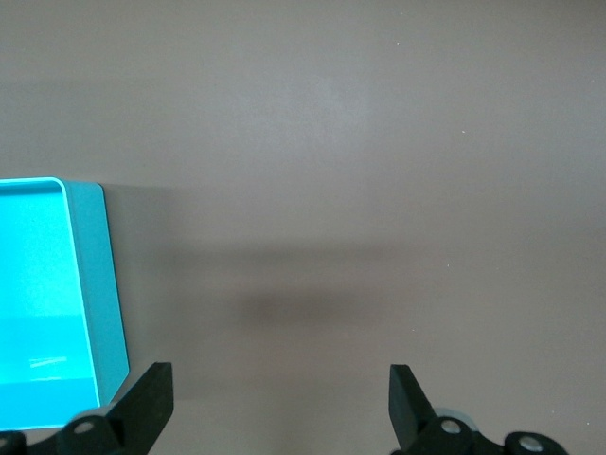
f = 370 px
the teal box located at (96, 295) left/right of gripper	Left
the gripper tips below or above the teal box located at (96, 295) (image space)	Below
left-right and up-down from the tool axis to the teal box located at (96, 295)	26.8 cm to the left, then 5.0 cm down
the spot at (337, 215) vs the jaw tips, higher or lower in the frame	Higher
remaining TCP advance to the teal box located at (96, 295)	31.4 cm
